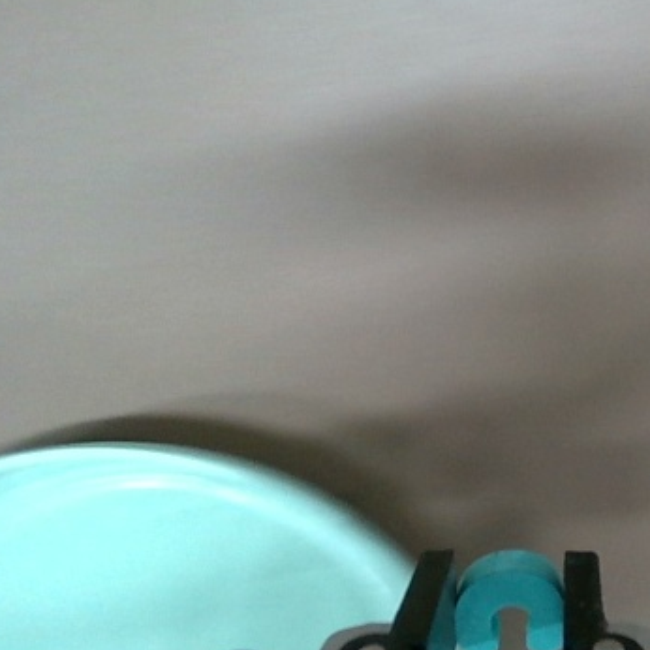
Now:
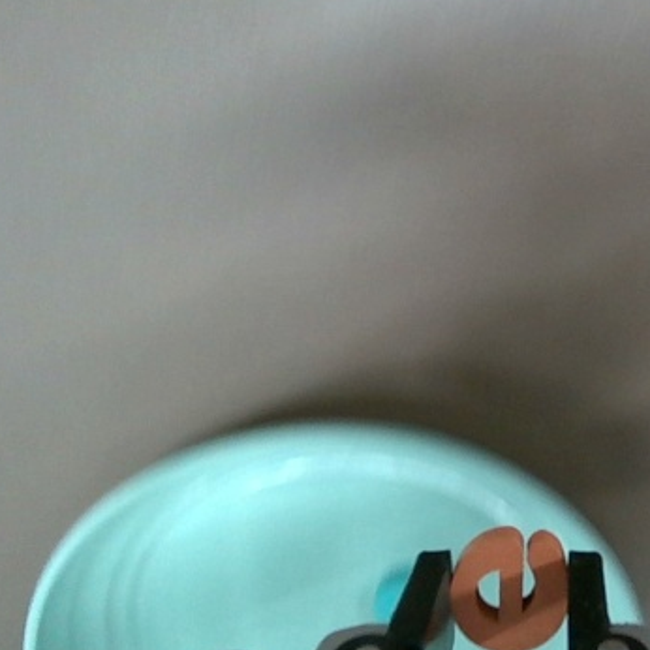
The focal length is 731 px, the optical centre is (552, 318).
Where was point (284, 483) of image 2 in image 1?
[128, 503]
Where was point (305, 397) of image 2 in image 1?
[169, 416]
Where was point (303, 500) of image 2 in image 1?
[146, 524]
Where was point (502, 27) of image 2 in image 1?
[431, 81]
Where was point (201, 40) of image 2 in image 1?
[123, 37]
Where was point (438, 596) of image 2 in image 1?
on the gripper
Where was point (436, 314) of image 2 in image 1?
[320, 354]
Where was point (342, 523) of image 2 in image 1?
[185, 555]
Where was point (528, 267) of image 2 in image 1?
[422, 323]
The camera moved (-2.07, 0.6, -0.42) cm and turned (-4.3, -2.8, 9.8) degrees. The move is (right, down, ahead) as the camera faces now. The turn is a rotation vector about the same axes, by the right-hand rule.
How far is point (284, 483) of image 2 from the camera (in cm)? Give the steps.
Match in image 1: (128, 503)
Lens distortion: small
With the camera's turn undone = (128, 503) rotated by (4.3, 2.8, -9.8) degrees = (213, 505)
Shift in x = 213 - 284 = -71 px
Pixels from centre = 213 - 552 = -339 px
Depth = (focal length × move right - pixels from centre × move ahead) / shift = (731 × (-2.07) - (-339) × (-0.42)) / (-71) = (-1513.17 - 142.38) / (-71) = -1655.55 / (-71) = 23.3 cm
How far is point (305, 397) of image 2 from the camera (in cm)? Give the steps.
Match in image 1: (169, 416)
Lens distortion: small
With the camera's turn undone = (169, 416) rotated by (4.3, 2.8, -9.8) degrees = (234, 418)
Shift in x = 234 - 305 = -71 px
Pixels from centre = 234 - 552 = -318 px
Depth = (focal length × move right - pixels from centre × move ahead) / shift = (731 × (-2.07) - (-318) × (-0.42)) / (-71) = (-1513.17 - 133.56) / (-71) = -1646.73 / (-71) = 23.2 cm
